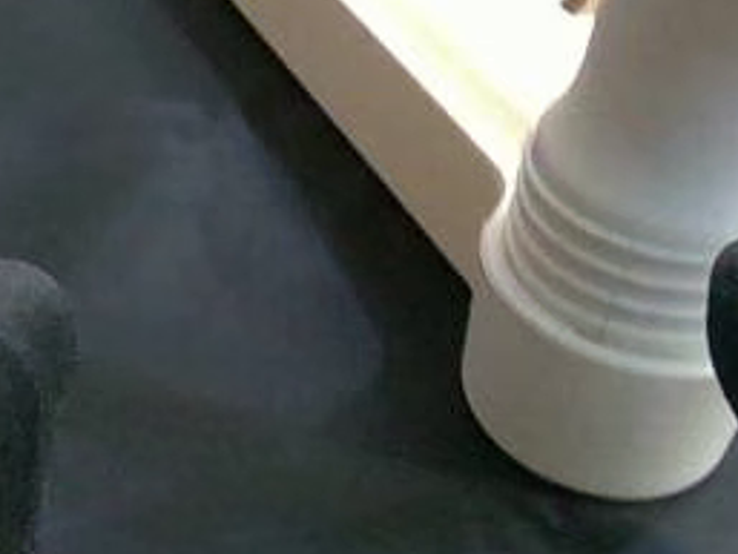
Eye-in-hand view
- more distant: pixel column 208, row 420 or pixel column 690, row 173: pixel column 208, row 420
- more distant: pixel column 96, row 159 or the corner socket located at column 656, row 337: pixel column 96, row 159
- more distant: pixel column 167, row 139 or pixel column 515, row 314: pixel column 167, row 139
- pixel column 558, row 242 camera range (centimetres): 18
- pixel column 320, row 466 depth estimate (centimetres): 20
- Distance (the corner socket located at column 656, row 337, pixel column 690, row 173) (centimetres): 3
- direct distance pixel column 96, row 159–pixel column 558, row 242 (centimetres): 13
